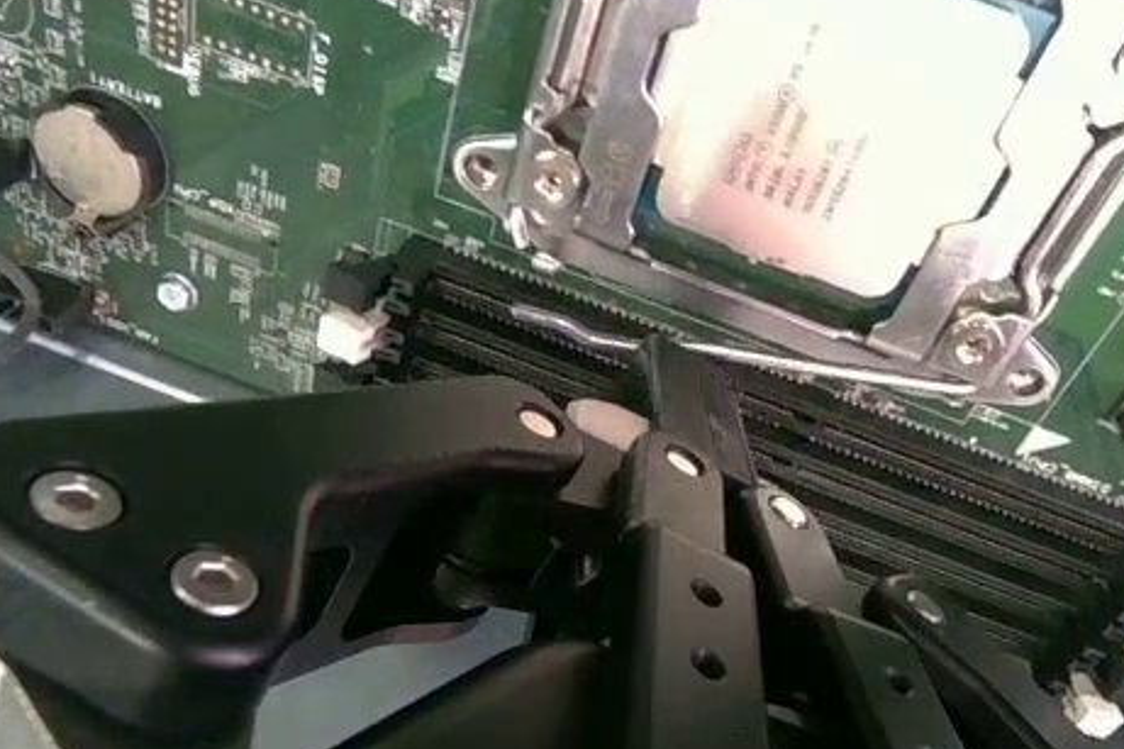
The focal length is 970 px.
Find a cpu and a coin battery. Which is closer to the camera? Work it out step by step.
Cpu: pixel (844, 98), depth ~ 13.1 cm
Coin battery: pixel (96, 154), depth ~ 16.4 cm
Depths: 13.1 < 16.4
Closer: cpu
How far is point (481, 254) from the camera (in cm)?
16.7
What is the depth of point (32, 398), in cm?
18.1
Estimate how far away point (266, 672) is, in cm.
7.0
